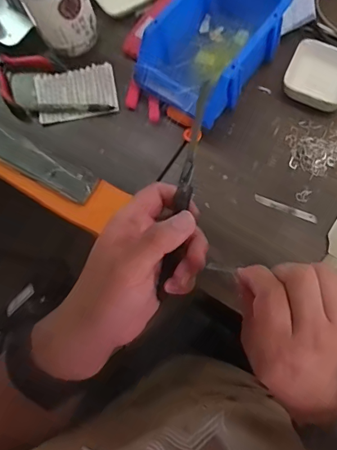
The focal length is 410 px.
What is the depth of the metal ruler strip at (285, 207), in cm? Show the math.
Edge pixels: (254, 197), (317, 220)
Actual size ≈ 8.3 cm
Size in pixels = √((317 − 254)² + (220 − 197)²) = 67 px
Depth = focal length × actual size / size in pixels = 410 × 8.3 / 67 = 50.8 cm
